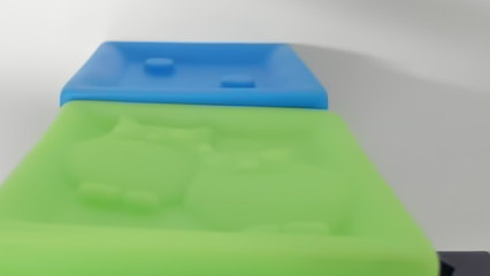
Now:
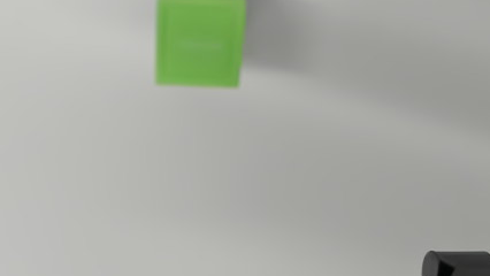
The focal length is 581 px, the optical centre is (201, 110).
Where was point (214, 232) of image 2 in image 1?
out of view
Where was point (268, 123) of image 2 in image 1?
out of view
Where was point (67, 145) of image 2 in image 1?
out of view
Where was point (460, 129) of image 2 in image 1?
out of view
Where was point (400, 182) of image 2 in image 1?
out of view
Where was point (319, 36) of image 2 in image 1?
out of view
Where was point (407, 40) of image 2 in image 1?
out of view
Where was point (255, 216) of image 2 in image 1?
out of view
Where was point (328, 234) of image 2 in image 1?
out of view
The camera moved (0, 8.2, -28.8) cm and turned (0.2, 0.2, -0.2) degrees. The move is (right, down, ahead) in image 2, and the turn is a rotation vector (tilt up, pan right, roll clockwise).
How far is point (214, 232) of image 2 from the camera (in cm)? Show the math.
In image 1: out of view, so can't triangulate
Estimated depth ≈ 51.4 cm
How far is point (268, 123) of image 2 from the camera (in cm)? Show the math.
In image 1: out of view, so can't triangulate
Estimated depth ≈ 48.5 cm
